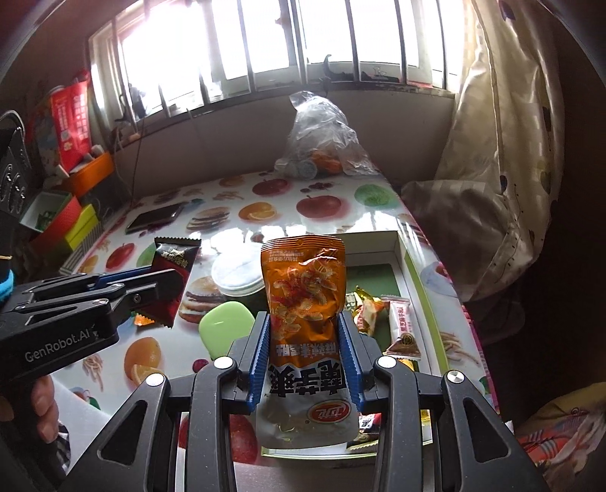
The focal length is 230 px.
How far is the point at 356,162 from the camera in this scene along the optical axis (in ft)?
1.46

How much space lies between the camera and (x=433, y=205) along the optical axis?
52.6 cm

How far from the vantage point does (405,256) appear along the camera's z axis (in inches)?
10.05

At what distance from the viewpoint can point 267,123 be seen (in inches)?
21.44

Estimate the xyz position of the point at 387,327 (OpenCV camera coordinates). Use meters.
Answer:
(0.085, 0.071, 0.216)

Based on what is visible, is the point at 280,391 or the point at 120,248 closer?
the point at 280,391

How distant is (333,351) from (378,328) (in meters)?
0.13

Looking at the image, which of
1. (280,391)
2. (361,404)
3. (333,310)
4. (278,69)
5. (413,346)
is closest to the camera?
(361,404)

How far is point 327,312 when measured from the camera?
0.12 metres

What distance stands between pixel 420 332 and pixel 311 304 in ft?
0.51

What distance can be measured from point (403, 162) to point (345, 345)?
0.66 m

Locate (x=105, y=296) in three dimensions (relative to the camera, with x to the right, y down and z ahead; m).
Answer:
(-0.093, 0.018, 0.080)

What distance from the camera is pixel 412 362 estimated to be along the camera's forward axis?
0.607ft

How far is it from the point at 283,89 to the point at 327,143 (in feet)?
0.77

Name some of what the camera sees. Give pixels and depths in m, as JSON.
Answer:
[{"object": "green lid", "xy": [225, 329], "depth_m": 0.173}, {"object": "orange snack pouch", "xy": [305, 288], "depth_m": 0.123}]

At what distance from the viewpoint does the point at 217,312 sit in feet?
0.60

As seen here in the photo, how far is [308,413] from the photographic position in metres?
0.09

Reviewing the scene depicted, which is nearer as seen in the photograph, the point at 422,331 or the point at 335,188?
the point at 422,331
